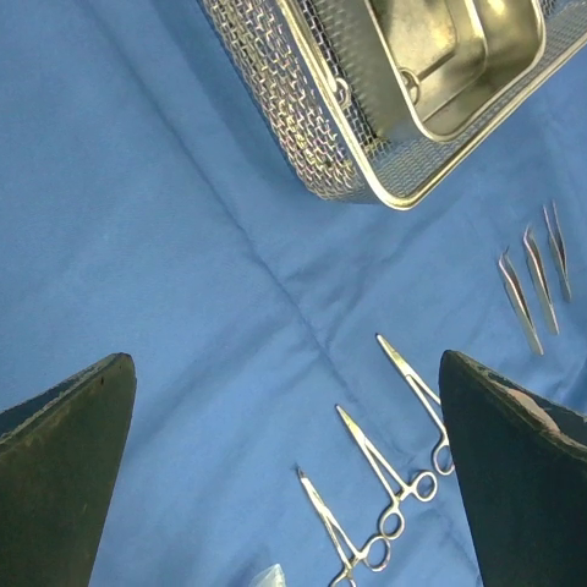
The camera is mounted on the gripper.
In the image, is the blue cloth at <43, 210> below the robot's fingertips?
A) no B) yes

A

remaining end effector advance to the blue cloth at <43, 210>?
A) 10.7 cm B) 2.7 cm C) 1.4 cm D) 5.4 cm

A

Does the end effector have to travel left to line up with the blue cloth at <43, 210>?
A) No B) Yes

B

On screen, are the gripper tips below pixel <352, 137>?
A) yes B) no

A

